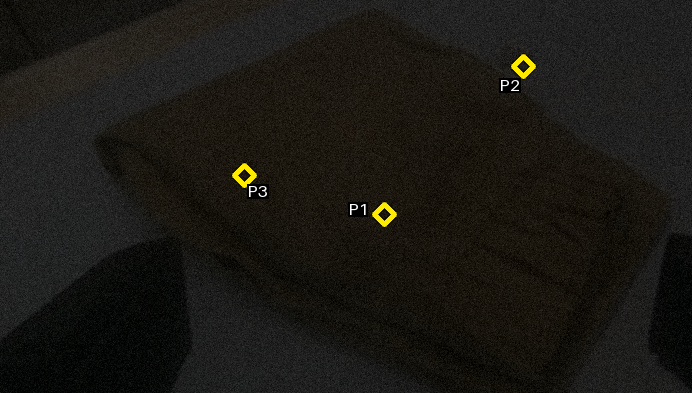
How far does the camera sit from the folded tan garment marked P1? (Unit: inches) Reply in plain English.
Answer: 7.4 inches or so.
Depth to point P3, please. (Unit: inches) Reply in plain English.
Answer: Roughly 8.7 inches.
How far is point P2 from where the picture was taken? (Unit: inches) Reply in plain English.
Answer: Depth: 10.3 inches.
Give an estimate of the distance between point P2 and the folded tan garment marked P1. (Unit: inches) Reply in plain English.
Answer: Approximately 4.9 inches.
